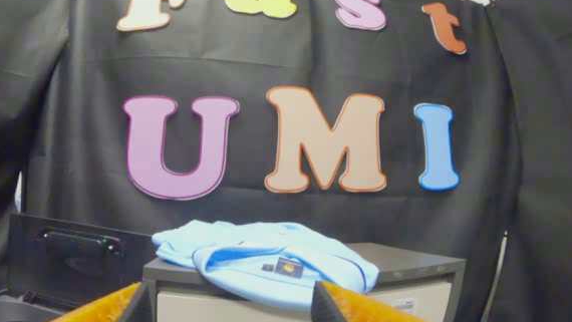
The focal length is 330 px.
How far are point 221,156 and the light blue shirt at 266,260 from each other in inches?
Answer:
around 21.0 inches
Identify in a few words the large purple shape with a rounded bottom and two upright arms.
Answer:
a letter U
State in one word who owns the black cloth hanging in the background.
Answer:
unknown
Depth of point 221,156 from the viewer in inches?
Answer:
around 33.2 inches
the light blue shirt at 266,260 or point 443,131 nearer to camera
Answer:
the light blue shirt at 266,260
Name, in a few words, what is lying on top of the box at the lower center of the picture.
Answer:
light blue fabric item
